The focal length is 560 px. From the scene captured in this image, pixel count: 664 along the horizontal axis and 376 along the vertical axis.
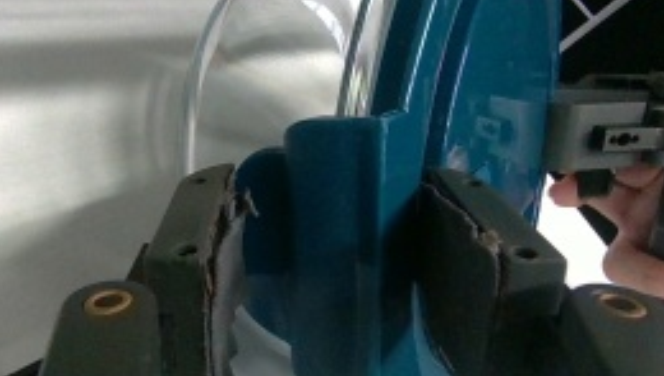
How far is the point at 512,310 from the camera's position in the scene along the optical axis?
0.074 m

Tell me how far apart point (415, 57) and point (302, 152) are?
2.5cm

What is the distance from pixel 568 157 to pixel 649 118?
35 millimetres

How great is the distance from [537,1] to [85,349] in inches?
6.76

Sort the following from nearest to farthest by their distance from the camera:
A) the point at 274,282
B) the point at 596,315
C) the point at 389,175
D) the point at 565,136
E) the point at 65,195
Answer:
the point at 596,315
the point at 389,175
the point at 274,282
the point at 65,195
the point at 565,136

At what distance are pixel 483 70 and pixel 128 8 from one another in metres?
0.131

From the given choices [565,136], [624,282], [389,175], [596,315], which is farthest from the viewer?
[624,282]

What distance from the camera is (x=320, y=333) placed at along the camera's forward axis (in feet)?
0.335

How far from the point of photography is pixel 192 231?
81 millimetres

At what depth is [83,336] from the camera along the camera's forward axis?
0.060m

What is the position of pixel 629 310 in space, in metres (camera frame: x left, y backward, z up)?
(-0.035, -0.069, -0.015)

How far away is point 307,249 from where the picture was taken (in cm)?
9.8

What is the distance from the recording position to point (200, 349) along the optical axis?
0.075m

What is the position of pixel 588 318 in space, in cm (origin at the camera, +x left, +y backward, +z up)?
(-2.9, -6.6, -1.5)

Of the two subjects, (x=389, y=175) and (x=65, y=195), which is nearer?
(x=389, y=175)

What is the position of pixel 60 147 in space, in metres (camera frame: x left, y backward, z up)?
(0.077, -0.150, 0.012)

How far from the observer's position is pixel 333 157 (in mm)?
92

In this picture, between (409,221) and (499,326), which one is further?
(409,221)

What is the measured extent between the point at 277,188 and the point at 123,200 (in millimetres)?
70

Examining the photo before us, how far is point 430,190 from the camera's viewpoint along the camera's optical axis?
10.0 cm

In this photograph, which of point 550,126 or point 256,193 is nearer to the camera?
point 256,193

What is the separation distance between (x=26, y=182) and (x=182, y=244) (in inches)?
3.29

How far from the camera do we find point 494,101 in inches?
6.93
